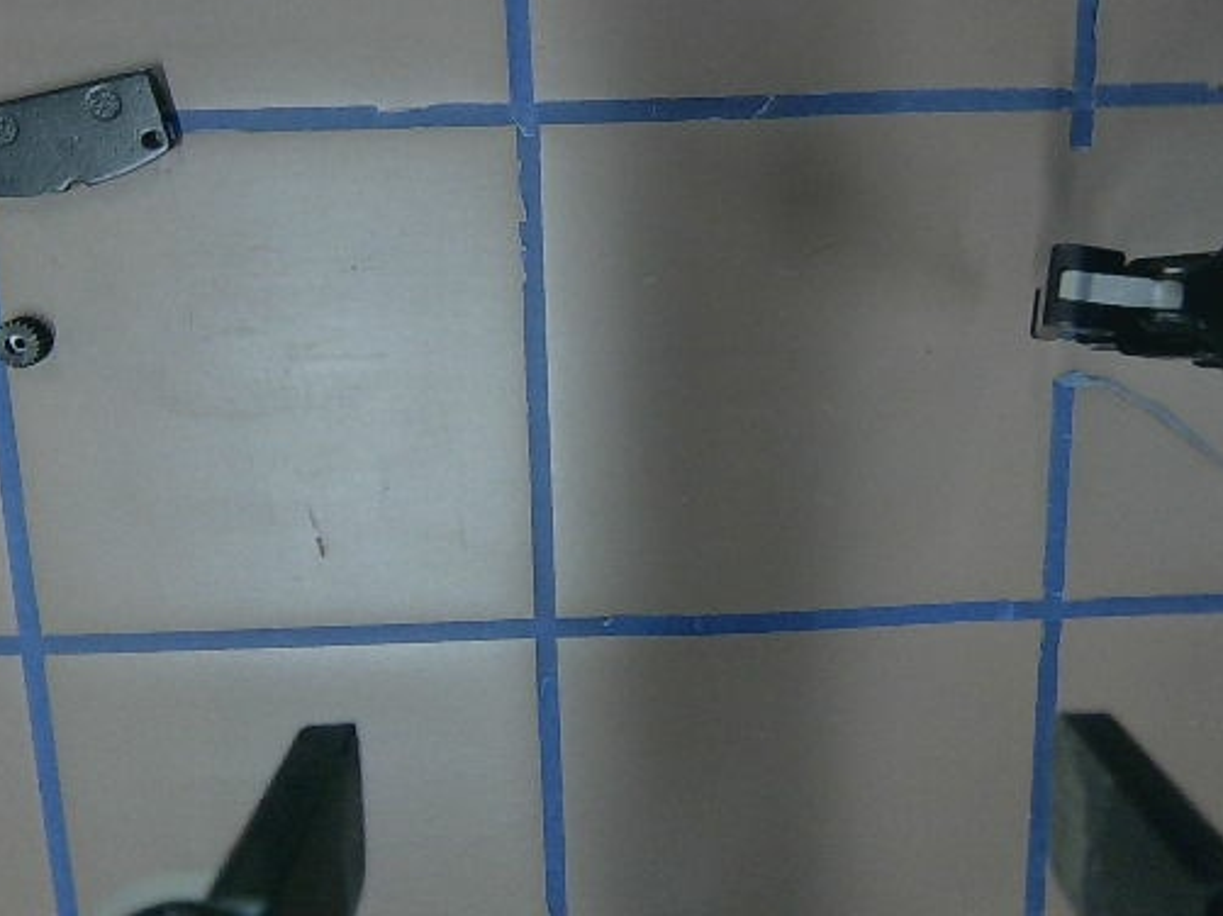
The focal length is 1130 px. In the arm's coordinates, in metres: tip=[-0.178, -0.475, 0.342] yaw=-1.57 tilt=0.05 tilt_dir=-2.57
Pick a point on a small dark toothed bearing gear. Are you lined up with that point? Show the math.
Small dark toothed bearing gear: pixel (28, 337)
Going straight down, the gripper lands at: (622, 342)
Gap right in the image ~ -0.259 m
Gap up in the image ~ 0.011 m
Image right, in the arm's axes = (cos(yaw), sin(yaw)) = (cos(-1.57), sin(-1.57)) = (0.001, -1.000)
Image up, in the arm's axes = (-sin(yaw), cos(yaw)) = (1.000, 0.001)
Move = gap right * image right + gap up * image up = -0.259 * (0.001, -1.000) + 0.011 * (1.000, 0.001) = (0.011, 0.259) m
Goal = tip + move = (-0.178, -0.475) + (0.011, 0.259) = (-0.167, -0.216) m
Length of the move = sqrt(0.011**2 + 0.259**2) = 0.259 m
Lined up (within 0.02 m)? 0.259 >= 0.02, so no
